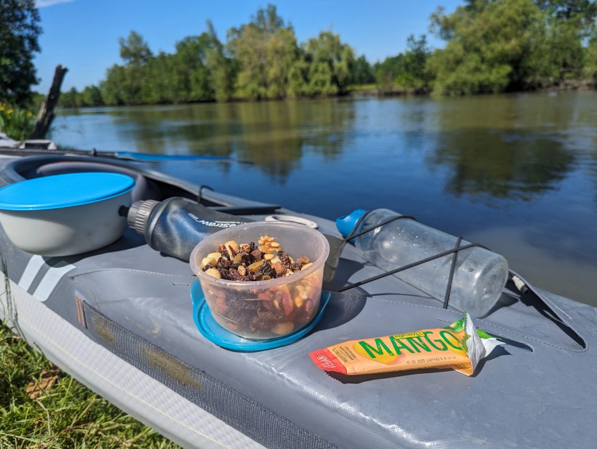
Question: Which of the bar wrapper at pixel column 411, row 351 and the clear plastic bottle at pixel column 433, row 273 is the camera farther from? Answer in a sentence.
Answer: The clear plastic bottle sits farther back.

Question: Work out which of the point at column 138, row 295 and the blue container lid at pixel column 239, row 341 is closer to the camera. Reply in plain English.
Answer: Should be the blue container lid at pixel column 239, row 341.

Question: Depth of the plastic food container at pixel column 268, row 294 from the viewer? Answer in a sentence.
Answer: I'd estimate 0.365 metres.

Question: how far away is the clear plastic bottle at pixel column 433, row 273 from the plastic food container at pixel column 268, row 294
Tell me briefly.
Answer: roughly 0.253 metres

